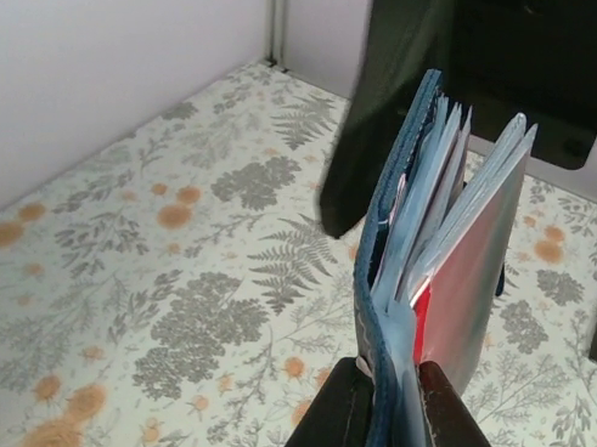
Let me check the distance from the point at (314,357) to the point at (286,193). Answer in centimeters. No need to be exact.
I'd say 25cm.
Find the distance between the point at (288,218) and the camera. Answer in centimeters. No need to be exact.
Depth: 68cm.
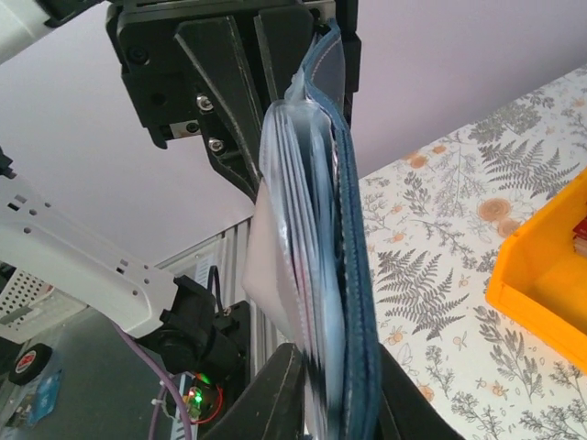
Let me check the distance from the point at (500,309) to the point at (167,32). Answer in centimeters. No need to be exact.
I'd say 37cm.
Find the distance between the point at (418,46) and the camera. Answer in centimeters. No need to be exact.
Depth: 60cm.
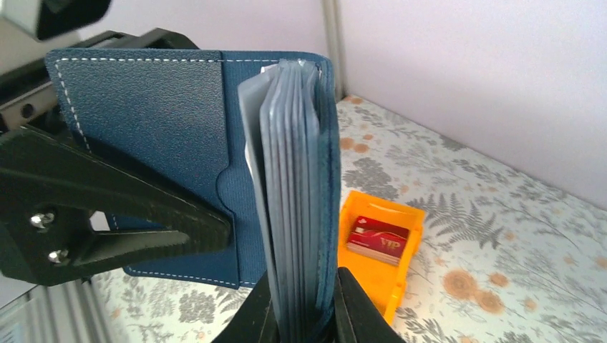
Let me check the distance from the point at (178,275) to the point at (545,63). Answer in centimeters. No need to be exact.
I'd say 55cm.
Find the distance between the point at (178,275) and the camera. Answer in centimeters. No need to be exact.
Depth: 14cm.
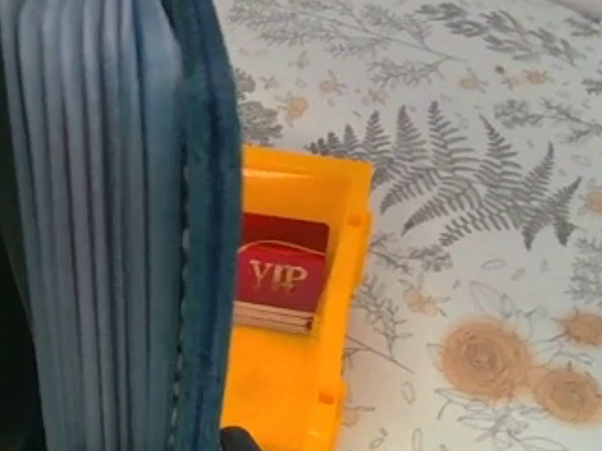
Let me check the distance from the point at (268,350) to the point at (337,357). Answer in centimeters. No need to be exact.
I'd say 9cm.
Find the distance between the point at (365,179) and the camera. Answer in centimeters. No need to be exact.
Depth: 41cm.
